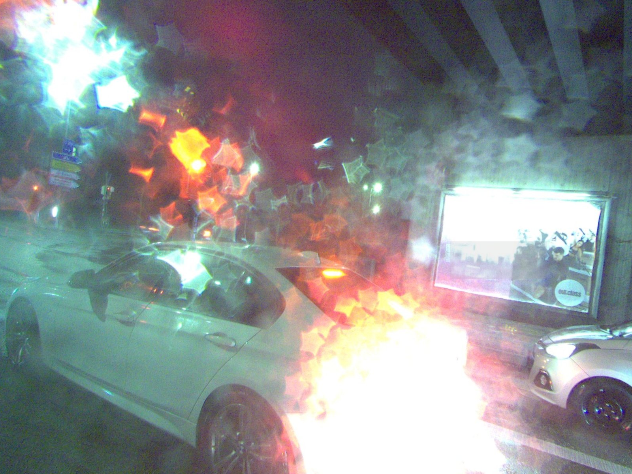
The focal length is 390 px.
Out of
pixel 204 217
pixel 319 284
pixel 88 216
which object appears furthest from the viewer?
pixel 88 216

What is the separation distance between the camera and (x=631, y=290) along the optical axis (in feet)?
28.4

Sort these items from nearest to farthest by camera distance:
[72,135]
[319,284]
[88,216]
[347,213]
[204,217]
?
[319,284]
[204,217]
[72,135]
[347,213]
[88,216]

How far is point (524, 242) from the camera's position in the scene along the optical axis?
966 centimetres

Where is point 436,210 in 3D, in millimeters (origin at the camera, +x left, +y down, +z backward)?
(-3409, -723, -10921)

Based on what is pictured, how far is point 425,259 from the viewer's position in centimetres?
1103

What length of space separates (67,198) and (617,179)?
2138 inches

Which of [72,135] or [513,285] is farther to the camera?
[72,135]

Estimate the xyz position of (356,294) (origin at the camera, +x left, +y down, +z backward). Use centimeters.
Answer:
(-32, 44, -308)

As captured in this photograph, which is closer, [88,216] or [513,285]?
[513,285]

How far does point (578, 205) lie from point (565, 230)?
642mm

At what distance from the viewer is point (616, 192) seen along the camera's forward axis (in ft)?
29.0

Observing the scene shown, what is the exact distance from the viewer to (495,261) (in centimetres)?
997

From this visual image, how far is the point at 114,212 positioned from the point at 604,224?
5301 centimetres

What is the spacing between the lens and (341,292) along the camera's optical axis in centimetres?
302

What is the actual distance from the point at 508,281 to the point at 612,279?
2.19 metres

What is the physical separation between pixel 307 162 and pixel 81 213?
3153cm

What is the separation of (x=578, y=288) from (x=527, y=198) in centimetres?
240

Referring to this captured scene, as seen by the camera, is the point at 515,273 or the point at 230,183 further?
the point at 230,183

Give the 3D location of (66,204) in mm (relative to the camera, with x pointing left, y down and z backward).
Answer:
(29672, -3722, -47190)

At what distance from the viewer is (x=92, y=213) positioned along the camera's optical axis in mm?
47174

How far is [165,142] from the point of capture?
231ft

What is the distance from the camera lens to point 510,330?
370 inches
